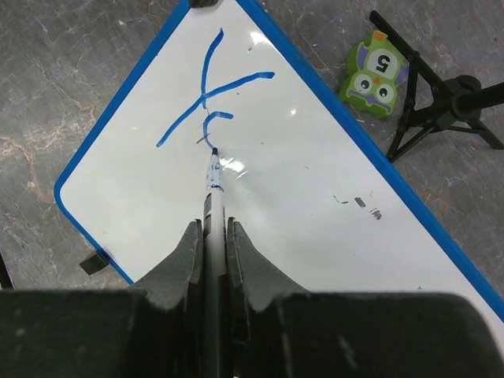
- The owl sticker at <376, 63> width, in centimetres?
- 5.2 centimetres
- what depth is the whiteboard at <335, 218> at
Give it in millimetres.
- 178 millimetres
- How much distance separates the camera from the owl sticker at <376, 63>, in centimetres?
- 31.0 centimetres
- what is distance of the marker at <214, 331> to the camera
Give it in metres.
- 0.088 metres
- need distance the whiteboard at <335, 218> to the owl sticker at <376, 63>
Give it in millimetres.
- 203 millimetres
